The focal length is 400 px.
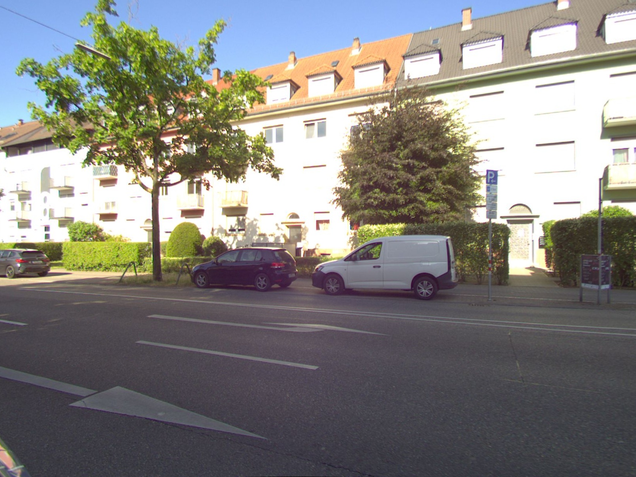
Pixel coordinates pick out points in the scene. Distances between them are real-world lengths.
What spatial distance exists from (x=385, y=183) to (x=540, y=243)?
30.4ft

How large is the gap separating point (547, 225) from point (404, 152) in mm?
6776

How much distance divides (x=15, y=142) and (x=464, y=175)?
45802 millimetres

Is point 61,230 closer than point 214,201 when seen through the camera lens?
No

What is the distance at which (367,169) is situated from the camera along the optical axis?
61.9 ft

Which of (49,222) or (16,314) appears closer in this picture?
(16,314)

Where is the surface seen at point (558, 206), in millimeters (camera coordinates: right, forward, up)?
(12175, 20796, 1592)

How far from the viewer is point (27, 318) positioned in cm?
782

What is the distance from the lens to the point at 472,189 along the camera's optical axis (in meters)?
19.0

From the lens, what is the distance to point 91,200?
34546 millimetres

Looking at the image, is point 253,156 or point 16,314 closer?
point 16,314

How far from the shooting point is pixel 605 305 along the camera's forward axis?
34.1 feet

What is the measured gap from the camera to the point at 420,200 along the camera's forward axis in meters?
18.4

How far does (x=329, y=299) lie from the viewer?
11732mm

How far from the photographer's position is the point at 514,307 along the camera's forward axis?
10035 millimetres

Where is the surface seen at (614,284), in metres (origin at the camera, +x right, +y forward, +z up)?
(7.89, 10.99, -1.20)

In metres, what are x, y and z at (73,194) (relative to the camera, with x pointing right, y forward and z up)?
(-22.57, 35.52, 3.94)

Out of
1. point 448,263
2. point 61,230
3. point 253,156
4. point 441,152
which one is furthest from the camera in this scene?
point 61,230

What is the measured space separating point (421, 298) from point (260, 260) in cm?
632

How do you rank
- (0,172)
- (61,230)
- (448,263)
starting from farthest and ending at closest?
(0,172) > (61,230) > (448,263)

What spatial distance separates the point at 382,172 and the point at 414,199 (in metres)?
1.86

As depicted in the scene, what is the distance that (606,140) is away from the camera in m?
19.9

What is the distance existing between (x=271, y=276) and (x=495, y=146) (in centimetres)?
1531
